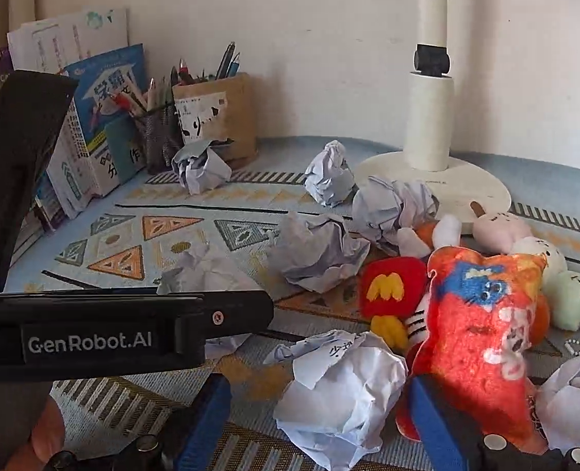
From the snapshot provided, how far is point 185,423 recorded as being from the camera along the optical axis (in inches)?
3.03

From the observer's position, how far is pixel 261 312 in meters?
0.136

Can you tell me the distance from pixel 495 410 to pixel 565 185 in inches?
14.16

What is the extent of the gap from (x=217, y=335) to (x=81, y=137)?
0.399m

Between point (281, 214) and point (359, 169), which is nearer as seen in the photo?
point (281, 214)

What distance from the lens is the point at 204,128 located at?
14.18 inches

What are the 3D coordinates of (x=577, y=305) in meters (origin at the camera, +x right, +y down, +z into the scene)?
(0.167, 0.031, 0.126)

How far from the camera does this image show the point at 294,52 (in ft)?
1.188

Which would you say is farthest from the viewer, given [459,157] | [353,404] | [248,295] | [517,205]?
[459,157]

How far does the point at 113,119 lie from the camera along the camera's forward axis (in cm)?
40.3

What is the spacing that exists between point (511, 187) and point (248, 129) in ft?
1.062

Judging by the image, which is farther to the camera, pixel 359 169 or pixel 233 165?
pixel 233 165

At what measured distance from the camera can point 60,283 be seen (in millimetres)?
254

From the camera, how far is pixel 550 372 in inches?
4.75

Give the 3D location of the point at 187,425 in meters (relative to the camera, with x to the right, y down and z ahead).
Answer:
(-0.031, 0.053, 0.076)

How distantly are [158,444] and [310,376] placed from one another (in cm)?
5.6

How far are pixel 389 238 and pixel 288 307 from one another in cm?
7.9

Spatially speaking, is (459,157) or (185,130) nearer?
(459,157)

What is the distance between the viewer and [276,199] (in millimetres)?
312

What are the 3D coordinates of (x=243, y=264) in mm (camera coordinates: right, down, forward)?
(-34, 21, 233)

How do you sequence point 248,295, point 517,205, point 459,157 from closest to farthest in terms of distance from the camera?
point 248,295, point 517,205, point 459,157

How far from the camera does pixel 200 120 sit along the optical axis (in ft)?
1.165

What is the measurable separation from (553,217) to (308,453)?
325mm
